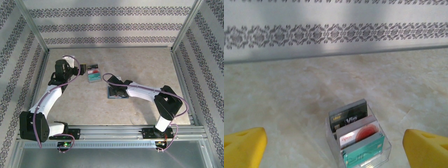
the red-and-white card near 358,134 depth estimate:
10.3 inches.
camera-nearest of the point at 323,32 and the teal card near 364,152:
The teal card near 364,152.
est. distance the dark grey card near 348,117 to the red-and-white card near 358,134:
1.5 inches.
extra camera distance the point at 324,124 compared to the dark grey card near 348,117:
2.1 inches.
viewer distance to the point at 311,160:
11.0 inches.
